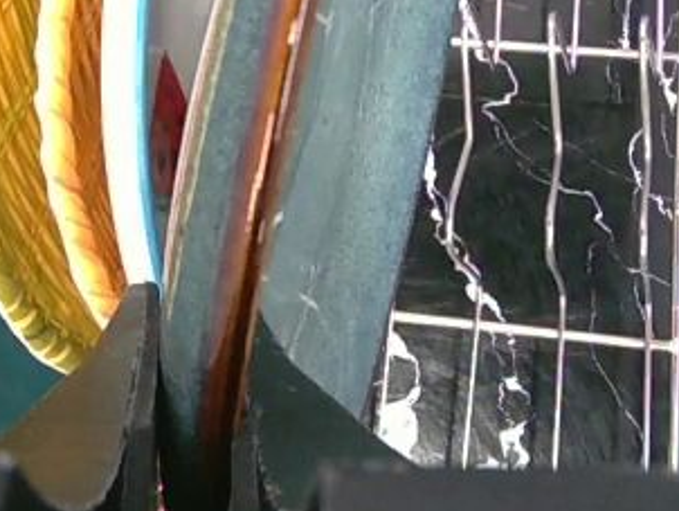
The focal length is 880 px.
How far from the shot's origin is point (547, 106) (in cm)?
37.2

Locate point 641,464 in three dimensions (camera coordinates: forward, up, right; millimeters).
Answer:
(349, -77, 111)

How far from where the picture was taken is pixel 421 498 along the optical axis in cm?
3.7

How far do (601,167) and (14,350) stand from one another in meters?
0.24

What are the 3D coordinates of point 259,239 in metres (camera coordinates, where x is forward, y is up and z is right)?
(0.081, 0.001, -0.007)

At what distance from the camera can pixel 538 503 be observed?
0.04 metres

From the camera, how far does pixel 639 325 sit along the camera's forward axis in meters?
0.36

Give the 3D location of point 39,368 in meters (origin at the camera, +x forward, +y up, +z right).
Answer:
(0.267, -0.036, -0.094)

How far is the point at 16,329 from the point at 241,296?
5.82 inches

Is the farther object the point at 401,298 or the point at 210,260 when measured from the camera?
the point at 401,298

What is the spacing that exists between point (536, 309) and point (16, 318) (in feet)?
0.70

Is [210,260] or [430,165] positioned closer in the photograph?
[210,260]

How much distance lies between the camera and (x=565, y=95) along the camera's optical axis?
0.37 meters

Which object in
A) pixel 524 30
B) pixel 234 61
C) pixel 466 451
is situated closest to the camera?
pixel 234 61

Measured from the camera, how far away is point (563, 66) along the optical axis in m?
0.37

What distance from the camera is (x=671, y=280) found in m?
0.36

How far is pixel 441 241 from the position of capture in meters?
0.36

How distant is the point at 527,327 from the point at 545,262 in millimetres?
27

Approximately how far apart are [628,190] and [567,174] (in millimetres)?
24

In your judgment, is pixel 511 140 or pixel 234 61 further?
pixel 511 140

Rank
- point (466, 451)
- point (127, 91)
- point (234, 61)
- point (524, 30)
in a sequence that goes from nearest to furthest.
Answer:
point (234, 61) < point (127, 91) < point (466, 451) < point (524, 30)

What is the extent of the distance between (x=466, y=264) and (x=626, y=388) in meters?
0.07

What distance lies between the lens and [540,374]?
0.35 m
